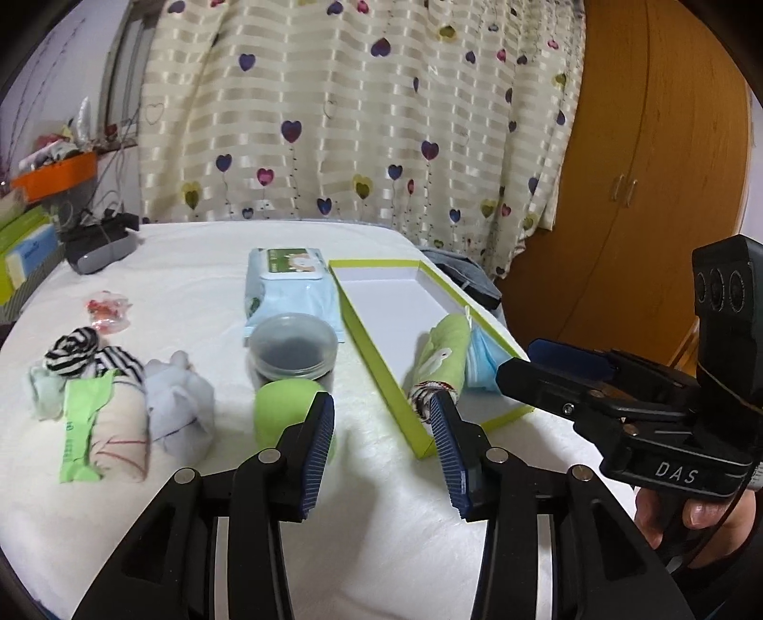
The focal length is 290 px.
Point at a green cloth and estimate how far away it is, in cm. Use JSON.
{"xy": [441, 362], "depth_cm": 23.3}
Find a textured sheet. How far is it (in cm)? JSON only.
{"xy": [382, 545], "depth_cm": 15.5}
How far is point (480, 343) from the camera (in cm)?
30.7
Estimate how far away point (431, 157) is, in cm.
82.4
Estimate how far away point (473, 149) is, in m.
0.802
